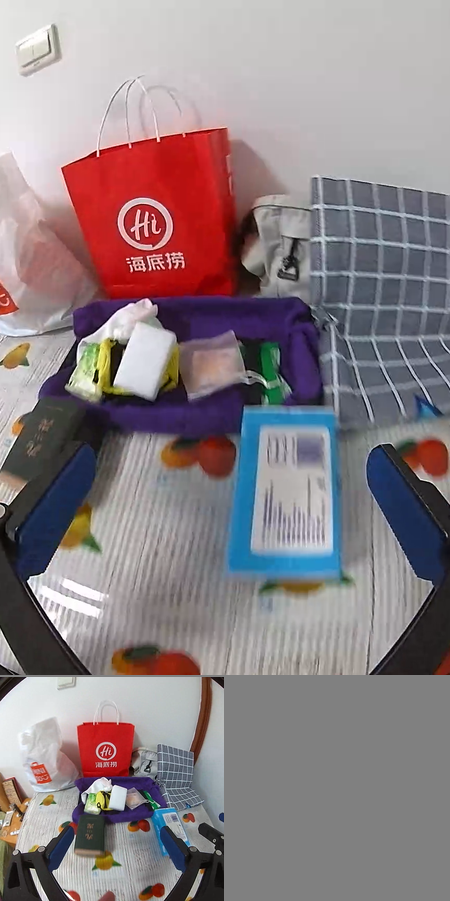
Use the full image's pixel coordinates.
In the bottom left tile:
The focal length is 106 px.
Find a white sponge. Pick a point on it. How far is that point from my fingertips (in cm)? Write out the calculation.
Where the fingertips would meet: at (116, 824), depth ≈ 13.1 cm
White sponge: at (118, 799), depth ≈ 35.9 cm
Forward = object depth - fingertip depth = 35.9 - 13.1 = 22.8 cm
Right of the fingertips ≈ 0.4 cm
Down from the fingertips ≈ -2.5 cm
Distance = √(forward² + right² + down²) = √(22.8² + 0.4² + (-2.5)²) = 22.9 cm
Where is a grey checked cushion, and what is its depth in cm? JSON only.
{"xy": [176, 773], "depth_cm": 46.5}
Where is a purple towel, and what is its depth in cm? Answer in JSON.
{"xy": [132, 815], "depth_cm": 35.3}
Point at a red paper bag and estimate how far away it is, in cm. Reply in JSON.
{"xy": [106, 749], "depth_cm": 40.7}
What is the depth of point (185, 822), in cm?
37.7
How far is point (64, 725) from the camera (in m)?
0.382
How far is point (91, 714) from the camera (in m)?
0.376
